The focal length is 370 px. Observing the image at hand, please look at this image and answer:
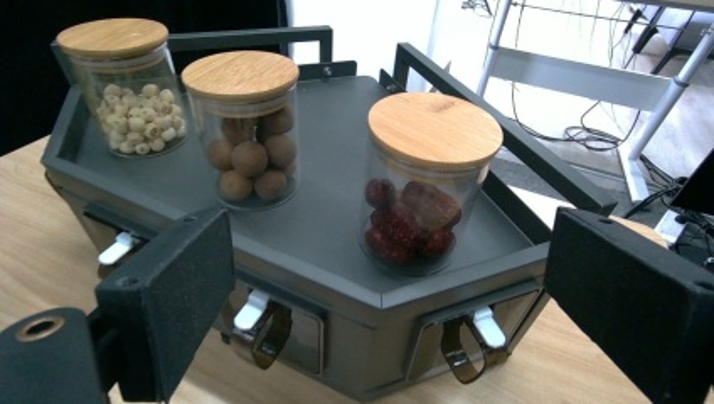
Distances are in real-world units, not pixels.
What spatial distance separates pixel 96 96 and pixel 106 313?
0.784ft

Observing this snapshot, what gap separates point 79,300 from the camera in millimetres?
309

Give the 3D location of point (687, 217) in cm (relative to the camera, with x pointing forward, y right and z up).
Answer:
(134.5, 122.3, -5.5)

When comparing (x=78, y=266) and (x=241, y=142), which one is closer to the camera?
(x=241, y=142)

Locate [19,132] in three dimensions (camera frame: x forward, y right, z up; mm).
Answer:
(1070, -991, 209)

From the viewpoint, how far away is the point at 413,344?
8.11 inches

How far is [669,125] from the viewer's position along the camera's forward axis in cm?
207.3

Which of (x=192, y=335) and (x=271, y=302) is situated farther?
(x=271, y=302)

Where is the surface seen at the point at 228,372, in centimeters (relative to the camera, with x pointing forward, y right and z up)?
(27.2, -9.6, -12.7)

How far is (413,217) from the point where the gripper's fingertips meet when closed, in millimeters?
70

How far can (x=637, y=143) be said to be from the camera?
66.75 inches

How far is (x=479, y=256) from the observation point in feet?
0.733

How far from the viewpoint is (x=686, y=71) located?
1484 mm

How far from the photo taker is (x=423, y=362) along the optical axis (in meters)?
0.234

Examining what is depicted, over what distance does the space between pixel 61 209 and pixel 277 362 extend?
0.299 m

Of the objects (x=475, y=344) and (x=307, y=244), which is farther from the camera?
(x=475, y=344)

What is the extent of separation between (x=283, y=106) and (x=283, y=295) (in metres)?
0.104

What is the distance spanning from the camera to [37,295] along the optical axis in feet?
1.017

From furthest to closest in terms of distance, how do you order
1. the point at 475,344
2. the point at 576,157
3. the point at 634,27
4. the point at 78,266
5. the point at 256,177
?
the point at 634,27, the point at 576,157, the point at 78,266, the point at 475,344, the point at 256,177

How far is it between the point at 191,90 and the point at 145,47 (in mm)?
74

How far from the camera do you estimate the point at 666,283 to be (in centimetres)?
6.3

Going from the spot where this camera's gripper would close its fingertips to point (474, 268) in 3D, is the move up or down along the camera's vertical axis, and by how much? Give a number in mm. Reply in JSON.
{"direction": "down", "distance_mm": 27}

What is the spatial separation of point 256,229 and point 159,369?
0.547ft

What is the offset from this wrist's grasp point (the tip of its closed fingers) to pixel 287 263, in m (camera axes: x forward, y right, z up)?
(0.074, -0.044, -0.024)

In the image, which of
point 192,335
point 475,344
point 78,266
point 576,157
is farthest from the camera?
point 576,157

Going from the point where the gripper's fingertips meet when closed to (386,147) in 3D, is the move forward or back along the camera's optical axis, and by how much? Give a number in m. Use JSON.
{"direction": "forward", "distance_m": 0.047}

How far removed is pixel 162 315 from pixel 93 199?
0.219m
